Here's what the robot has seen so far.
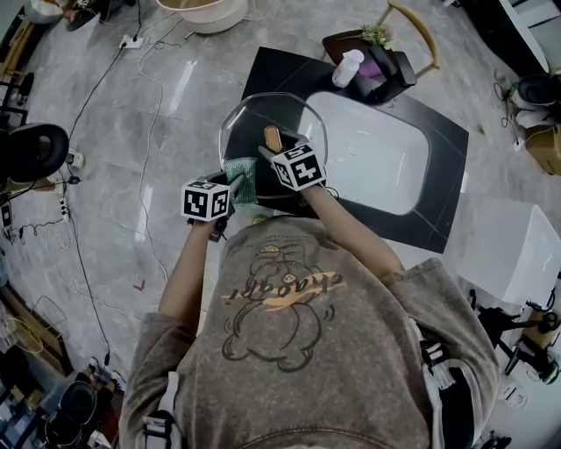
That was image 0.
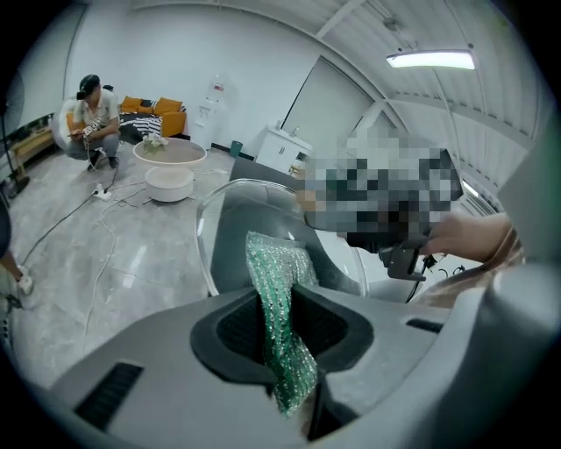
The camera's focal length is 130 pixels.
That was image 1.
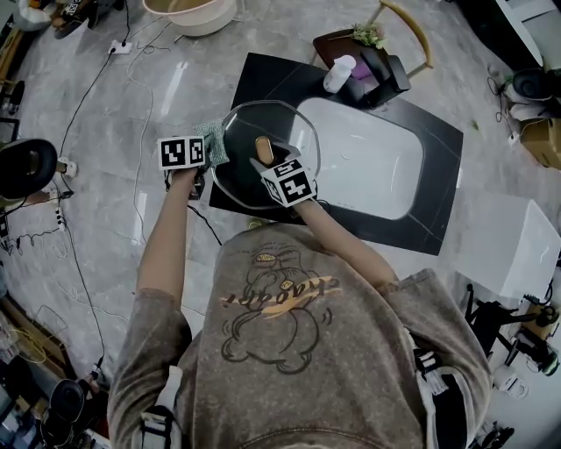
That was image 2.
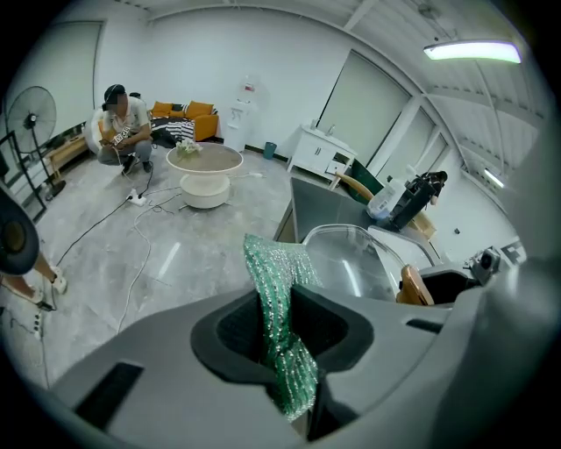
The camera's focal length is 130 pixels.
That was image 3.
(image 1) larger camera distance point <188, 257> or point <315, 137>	point <315, 137>
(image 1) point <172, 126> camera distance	1.59 meters
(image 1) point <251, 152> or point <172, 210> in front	point <172, 210>
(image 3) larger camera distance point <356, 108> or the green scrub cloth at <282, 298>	point <356, 108>
